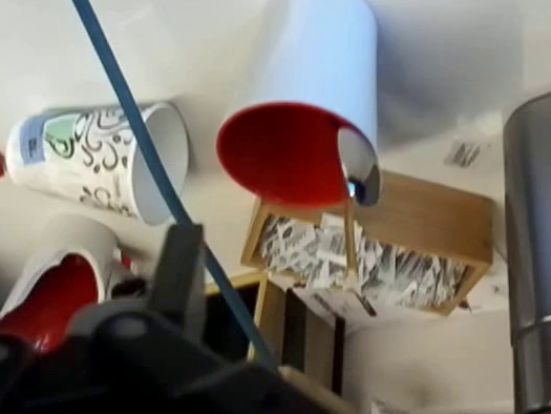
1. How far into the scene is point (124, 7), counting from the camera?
50.5 cm
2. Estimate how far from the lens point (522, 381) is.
41.4 cm
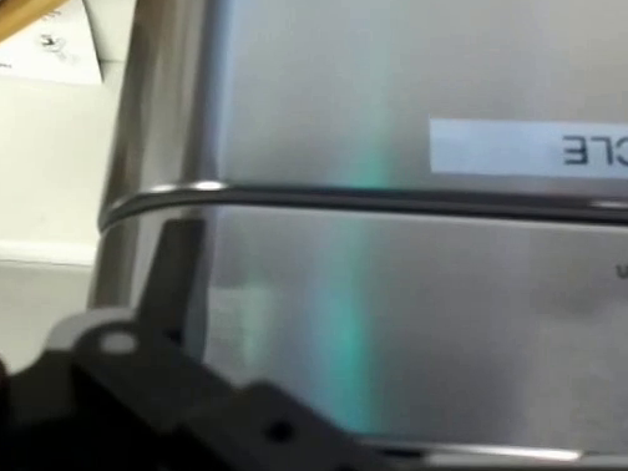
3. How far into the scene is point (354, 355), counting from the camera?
16.9 cm
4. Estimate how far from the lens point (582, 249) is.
17.4 cm
